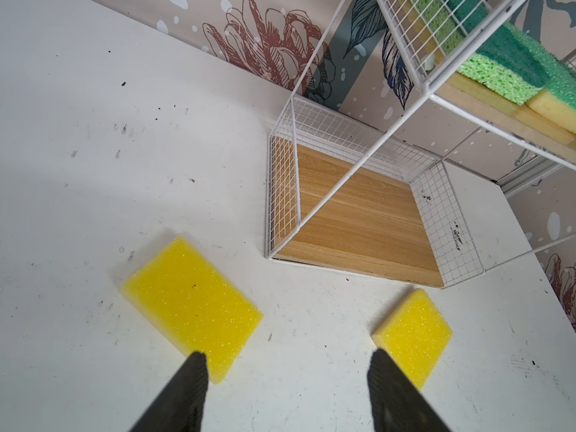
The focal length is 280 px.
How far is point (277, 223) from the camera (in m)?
0.35
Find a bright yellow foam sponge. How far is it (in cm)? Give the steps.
Location: (182, 293)
Endpoints: (149, 262), (240, 351)
Size in the image = √((240 − 149)² + (351 − 262)²) = 127 px
Physical size ≈ 11.3 cm
Distance from the camera = focal length × physical size ÷ size in the image = 280 × 11.3 ÷ 127 = 24.9 cm
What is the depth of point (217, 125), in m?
0.41
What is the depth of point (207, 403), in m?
0.24
